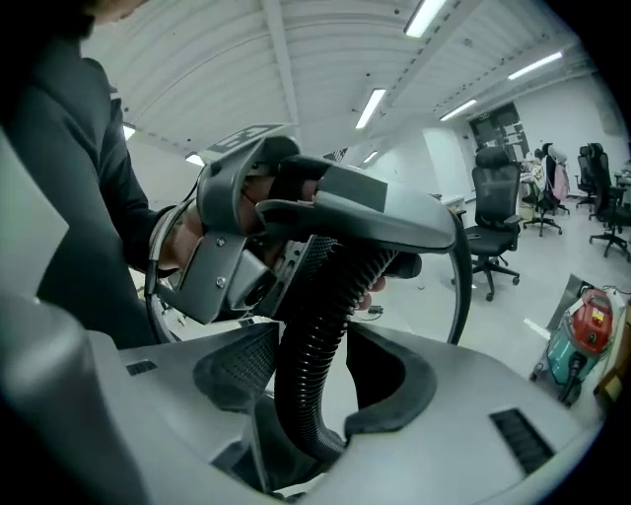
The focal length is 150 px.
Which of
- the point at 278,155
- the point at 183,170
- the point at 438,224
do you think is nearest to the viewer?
the point at 438,224

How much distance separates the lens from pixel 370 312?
1.323 meters

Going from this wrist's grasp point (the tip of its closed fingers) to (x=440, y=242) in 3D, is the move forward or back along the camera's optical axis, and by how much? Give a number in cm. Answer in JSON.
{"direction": "back", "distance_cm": 2.7}

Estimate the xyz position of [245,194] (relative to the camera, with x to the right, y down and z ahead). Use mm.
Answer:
(-50, -41, 101)

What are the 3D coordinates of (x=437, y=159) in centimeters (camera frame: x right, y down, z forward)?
(339.5, -248.2, 296.6)

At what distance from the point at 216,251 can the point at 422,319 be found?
1.430m

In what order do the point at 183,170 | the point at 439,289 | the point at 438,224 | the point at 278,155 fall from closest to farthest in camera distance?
the point at 438,224 → the point at 278,155 → the point at 439,289 → the point at 183,170

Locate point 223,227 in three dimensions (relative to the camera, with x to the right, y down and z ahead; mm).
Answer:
(-61, -16, 93)

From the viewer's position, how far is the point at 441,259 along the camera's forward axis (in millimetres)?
1575

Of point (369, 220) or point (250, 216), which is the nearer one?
point (369, 220)

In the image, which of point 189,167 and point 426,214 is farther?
point 189,167

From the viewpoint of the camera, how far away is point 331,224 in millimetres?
92

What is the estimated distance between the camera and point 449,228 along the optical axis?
7.6 cm

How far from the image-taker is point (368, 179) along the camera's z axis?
0.279 ft

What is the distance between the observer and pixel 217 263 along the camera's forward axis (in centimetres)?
8.8

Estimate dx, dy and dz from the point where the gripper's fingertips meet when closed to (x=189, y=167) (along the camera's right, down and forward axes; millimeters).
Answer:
(-2504, -1760, 2194)

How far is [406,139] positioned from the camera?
3.503 meters

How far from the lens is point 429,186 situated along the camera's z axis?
11.640 feet

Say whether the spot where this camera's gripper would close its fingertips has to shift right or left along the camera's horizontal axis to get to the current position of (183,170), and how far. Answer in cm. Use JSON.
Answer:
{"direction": "left", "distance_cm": 264.6}

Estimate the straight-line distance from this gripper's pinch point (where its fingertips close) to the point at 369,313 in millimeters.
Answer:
1434

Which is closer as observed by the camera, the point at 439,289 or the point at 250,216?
the point at 250,216

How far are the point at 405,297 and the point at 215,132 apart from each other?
3.511 meters

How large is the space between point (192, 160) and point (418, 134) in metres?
5.399

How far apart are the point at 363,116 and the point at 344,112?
564 mm

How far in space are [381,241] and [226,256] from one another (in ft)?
0.328

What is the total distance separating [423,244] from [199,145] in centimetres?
326.0

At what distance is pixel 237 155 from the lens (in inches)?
3.60
